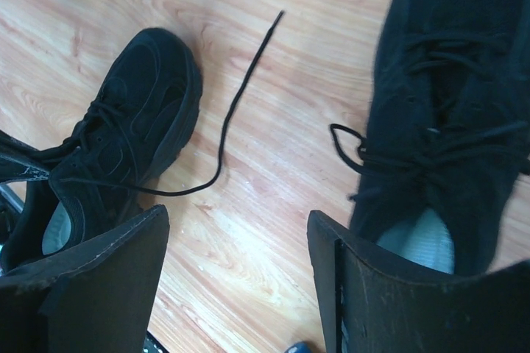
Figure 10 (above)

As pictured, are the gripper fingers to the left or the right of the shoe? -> left
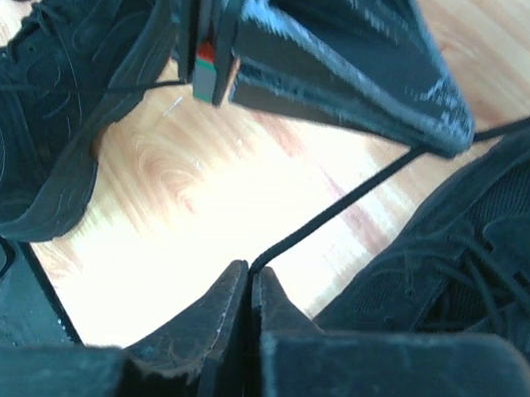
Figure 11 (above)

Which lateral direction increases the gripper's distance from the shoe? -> left
